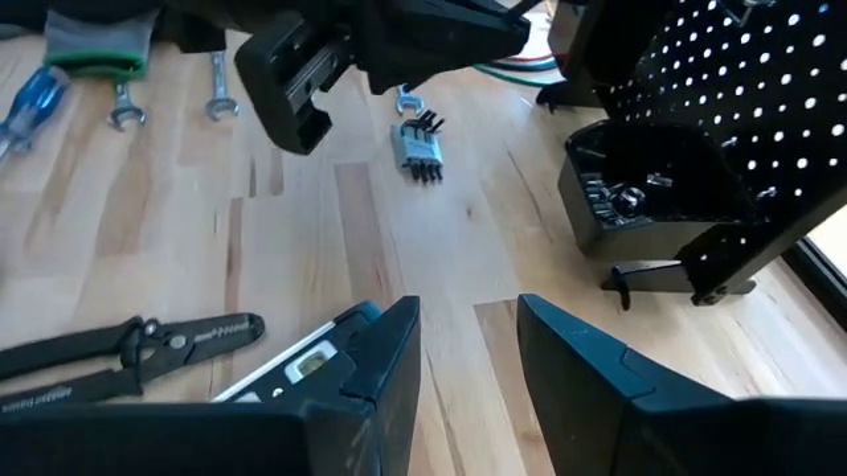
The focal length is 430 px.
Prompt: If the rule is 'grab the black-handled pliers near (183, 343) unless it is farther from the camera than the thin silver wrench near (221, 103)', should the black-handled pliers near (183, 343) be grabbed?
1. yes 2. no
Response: 1. yes

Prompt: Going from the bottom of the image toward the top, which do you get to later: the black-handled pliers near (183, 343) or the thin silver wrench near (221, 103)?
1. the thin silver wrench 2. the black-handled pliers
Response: 1. the thin silver wrench

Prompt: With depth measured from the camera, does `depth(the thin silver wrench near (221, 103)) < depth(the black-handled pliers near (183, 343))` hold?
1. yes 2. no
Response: 2. no

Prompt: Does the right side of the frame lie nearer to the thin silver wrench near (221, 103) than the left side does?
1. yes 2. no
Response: 2. no

